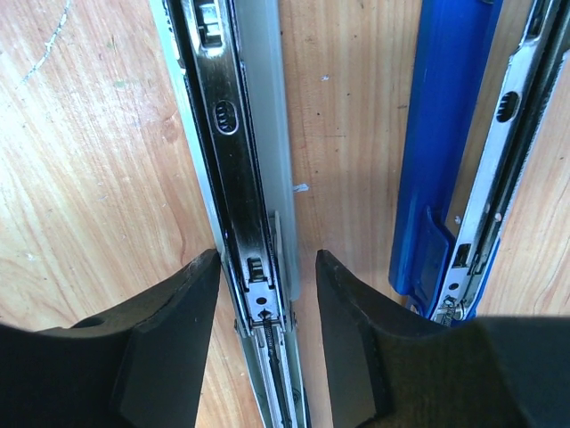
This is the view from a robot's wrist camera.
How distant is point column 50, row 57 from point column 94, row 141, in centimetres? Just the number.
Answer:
2.8
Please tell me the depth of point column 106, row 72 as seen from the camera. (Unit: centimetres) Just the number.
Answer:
11.1
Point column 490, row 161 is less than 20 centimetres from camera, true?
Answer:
yes
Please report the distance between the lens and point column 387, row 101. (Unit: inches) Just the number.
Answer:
4.8
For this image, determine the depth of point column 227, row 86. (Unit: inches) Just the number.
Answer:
3.5
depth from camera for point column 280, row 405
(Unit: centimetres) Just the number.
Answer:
17.3
